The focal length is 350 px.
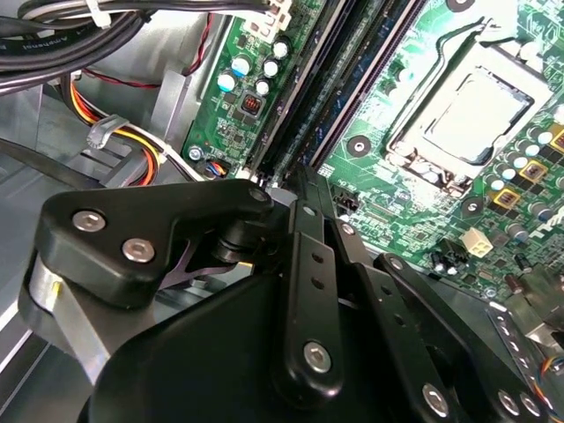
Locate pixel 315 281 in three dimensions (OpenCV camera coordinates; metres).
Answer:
(0.009, 0.018, 0.085)

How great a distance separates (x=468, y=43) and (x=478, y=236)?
0.339ft

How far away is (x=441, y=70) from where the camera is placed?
0.155 meters

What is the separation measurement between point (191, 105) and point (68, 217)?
0.123m

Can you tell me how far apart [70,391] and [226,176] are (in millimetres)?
134

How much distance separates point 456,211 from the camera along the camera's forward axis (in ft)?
0.645

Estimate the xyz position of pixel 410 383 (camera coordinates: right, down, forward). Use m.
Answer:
(0.024, 0.033, 0.065)

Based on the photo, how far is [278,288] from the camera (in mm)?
86

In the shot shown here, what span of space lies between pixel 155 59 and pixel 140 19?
6.6 cm

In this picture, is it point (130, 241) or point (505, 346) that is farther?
point (505, 346)

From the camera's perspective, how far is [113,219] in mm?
76

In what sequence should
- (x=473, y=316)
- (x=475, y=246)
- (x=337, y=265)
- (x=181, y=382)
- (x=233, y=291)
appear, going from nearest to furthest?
(x=181, y=382)
(x=233, y=291)
(x=337, y=265)
(x=475, y=246)
(x=473, y=316)

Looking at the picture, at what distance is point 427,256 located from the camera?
0.706 feet

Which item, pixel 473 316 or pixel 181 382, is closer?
pixel 181 382

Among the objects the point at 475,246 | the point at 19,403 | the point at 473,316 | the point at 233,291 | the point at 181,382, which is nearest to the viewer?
the point at 181,382

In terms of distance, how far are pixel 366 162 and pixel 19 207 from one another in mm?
151

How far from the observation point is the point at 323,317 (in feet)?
0.242

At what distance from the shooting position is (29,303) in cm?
7.8

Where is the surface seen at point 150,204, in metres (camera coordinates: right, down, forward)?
(-0.032, -0.001, 0.087)

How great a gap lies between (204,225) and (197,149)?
9.6 cm

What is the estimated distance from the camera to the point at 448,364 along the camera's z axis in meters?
0.088

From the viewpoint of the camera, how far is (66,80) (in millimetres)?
133

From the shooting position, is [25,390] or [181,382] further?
[25,390]
